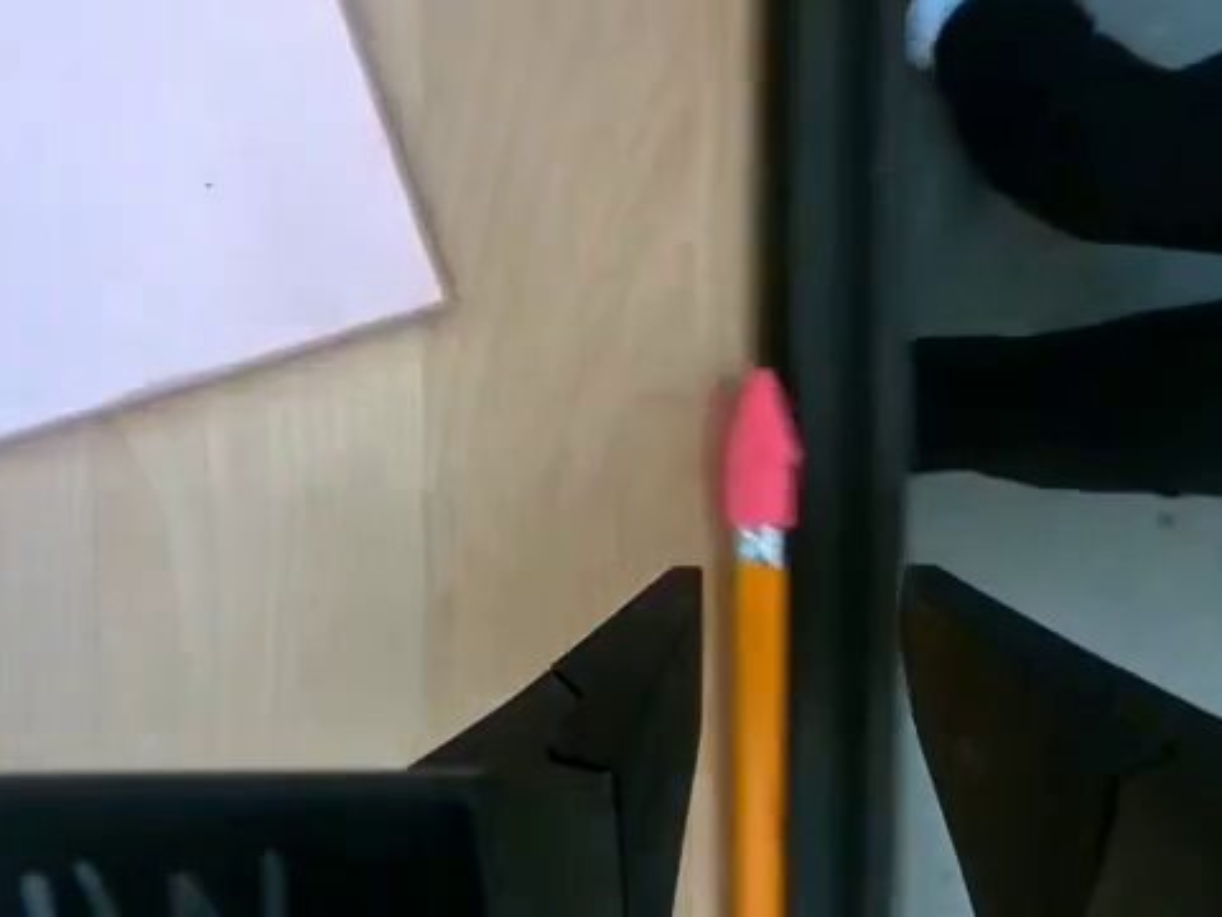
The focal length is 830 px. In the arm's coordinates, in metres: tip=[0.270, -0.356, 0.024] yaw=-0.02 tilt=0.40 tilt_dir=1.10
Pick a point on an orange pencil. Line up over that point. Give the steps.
Orange pencil: at (759, 462)
Where the gripper would land: (767, 593)
Gap right in the picture ≈ -0.001 m
Gap up in the picture ≈ 0.019 m
Picture right, in the arm's axes = (cos(yaw), sin(yaw)) = (cos(-0.02), sin(-0.02)) = (1.000, -0.020)
Picture up, in the arm's axes = (-sin(yaw), cos(yaw)) = (0.020, 1.000)
Move = gap right × picture right + gap up × picture up = -0.001 × (1.000, -0.020) + 0.019 × (0.020, 1.000) = (-0.001, 0.019) m
Target = tip + move = (0.270, -0.356) + (-0.001, 0.019) = (0.269, -0.337) m
Length of the move = √((-0.001)² + 0.019²) = 0.019 m
Lined up before the move (within 0.02 m)? 0.019 < 0.02, so yes
